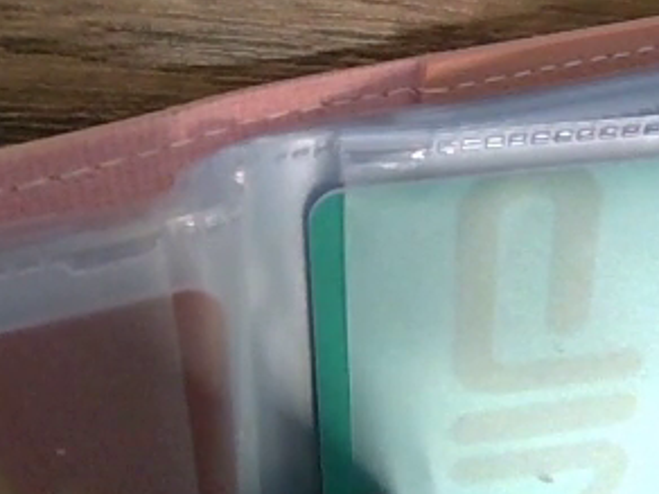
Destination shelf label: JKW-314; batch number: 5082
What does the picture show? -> It shows a close-up of an open pink card holder with clear plastic sleeves, holding a green card and a brownish one, on a wood-grain surface.
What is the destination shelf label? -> The destination shelf label is JKW-314.
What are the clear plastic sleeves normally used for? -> Holding and protecting cards
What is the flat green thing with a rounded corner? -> A plastic card
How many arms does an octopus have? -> An octopus has eight arms.
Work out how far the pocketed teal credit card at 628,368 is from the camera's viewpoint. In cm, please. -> 9.0
